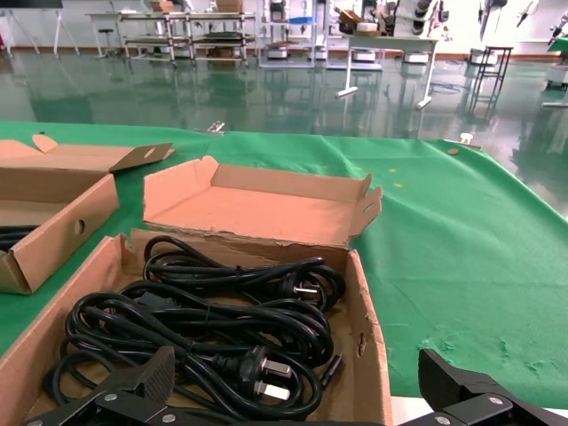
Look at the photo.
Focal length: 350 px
- Distance, pixel (74, 157) to pixel (71, 54)? Give it in centimetres.
- 630 cm
- Does pixel (43, 175) or pixel (82, 32) sit farther from the camera?
- pixel (82, 32)
- Find the distance between pixel (398, 202) and the camera. Give it in centimetres.
- 48 cm
- Judging from the image, how far is pixel (169, 58) from pixel (82, 32)? Give it in centimetres.
- 159 cm
- closer one? pixel (74, 157) / pixel (71, 54)
- pixel (74, 157)
- farther from camera: pixel (155, 135) or pixel (169, 58)?
- pixel (169, 58)
- What is the direct line distance between pixel (155, 135) and pixel (398, 202)? Give it in centimetres.
- 52 cm
